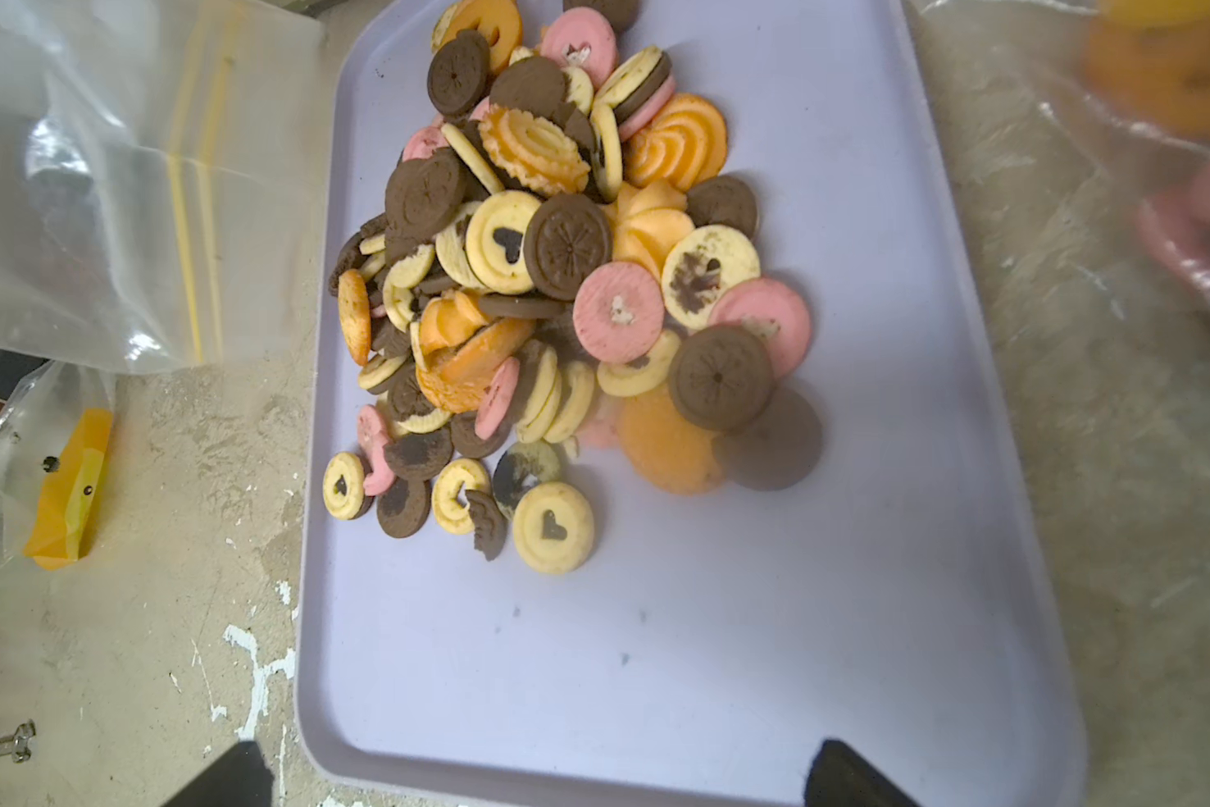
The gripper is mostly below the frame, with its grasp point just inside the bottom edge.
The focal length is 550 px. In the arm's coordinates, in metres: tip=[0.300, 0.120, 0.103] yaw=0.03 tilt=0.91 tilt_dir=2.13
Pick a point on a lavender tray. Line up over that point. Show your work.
Lavender tray: pixel (690, 650)
Spot straight below the gripper: (700, 715)
Gap right in the image: about -0.001 m
Gap up in the image: about 0.018 m
Image right, in the arm's axes = (cos(yaw), sin(yaw)) = (cos(0.03), sin(0.03)) = (1.000, 0.030)
Image up, in the arm's axes = (-sin(yaw), cos(yaw)) = (-0.030, 1.000)
Move = gap right * image right + gap up * image up = -0.001 * (1.000, 0.030) + 0.018 * (-0.030, 1.000) = (-0.002, 0.018) m
New position = tip + move = (0.300, 0.120) + (-0.002, 0.018) = (0.298, 0.138) m
Length of the move = sqrt((-0.002)^2 + 0.018^2) = 0.018 m
Lined up to begin with (within 0.02 m)? 0.018 < 0.02, so yes
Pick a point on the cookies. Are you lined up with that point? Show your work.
Cookies: pixel (560, 267)
Spot straight below the gripper: (700, 715)
Gap right in the image: about -0.022 m
Gap up in the image: about 0.130 m
Image right, in the arm's axes = (cos(yaw), sin(yaw)) = (cos(0.03), sin(0.03)) = (1.000, 0.030)
Image up, in the arm's axes = (-sin(yaw), cos(yaw)) = (-0.030, 1.000)
Move = gap right * image right + gap up * image up = -0.022 * (1.000, 0.030) + 0.130 * (-0.030, 1.000) = (-0.026, 0.129) m
New position = tip + move = (0.300, 0.120) + (-0.026, 0.129) = (0.274, 0.249) m
Length of the move = sqrt((-0.026)^2 + 0.129^2) = 0.132 m
Lined up (within 0.02 m)? 0.132 >= 0.02, so no
